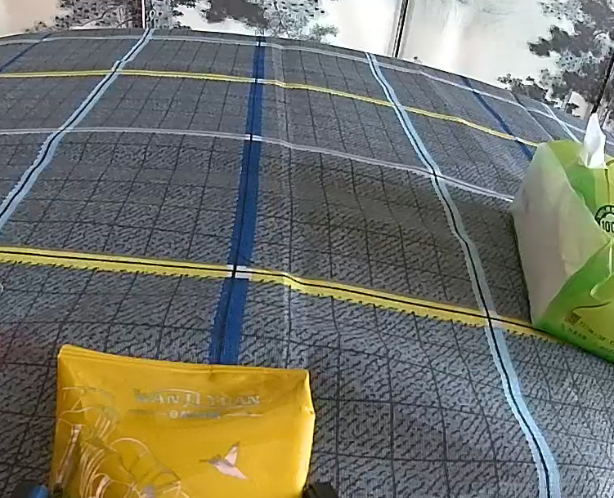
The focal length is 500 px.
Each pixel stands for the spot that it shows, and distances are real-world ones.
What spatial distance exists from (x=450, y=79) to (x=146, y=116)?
0.32 metres

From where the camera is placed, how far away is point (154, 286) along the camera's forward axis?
169mm

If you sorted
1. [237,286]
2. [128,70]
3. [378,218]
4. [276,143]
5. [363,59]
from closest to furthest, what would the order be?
[237,286]
[378,218]
[276,143]
[128,70]
[363,59]

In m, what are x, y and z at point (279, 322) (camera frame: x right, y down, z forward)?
(-0.009, 0.025, 0.166)

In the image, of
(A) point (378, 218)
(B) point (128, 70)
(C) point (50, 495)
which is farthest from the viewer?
(B) point (128, 70)

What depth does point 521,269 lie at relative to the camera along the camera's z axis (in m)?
0.23

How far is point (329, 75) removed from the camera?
39.1cm

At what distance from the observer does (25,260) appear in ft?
0.55

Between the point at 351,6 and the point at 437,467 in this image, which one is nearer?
the point at 437,467

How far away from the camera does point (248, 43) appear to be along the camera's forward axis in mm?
437

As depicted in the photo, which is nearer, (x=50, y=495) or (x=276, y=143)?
(x=50, y=495)

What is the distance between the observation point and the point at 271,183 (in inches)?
9.34

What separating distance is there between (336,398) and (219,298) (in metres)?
0.05

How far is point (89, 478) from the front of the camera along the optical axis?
9.5cm

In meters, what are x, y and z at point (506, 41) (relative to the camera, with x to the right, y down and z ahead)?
(0.442, -0.449, 0.947)

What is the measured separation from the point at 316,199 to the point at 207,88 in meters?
0.15

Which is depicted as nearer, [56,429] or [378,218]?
[56,429]

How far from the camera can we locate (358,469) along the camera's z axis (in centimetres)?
12.8

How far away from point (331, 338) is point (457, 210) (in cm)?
12.6

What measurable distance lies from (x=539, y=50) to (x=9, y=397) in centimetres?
113.4

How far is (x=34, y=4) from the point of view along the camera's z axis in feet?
2.58

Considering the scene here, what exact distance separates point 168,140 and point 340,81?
0.18 meters

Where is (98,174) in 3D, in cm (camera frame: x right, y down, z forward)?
(-9.5, -3.8, 22.1)
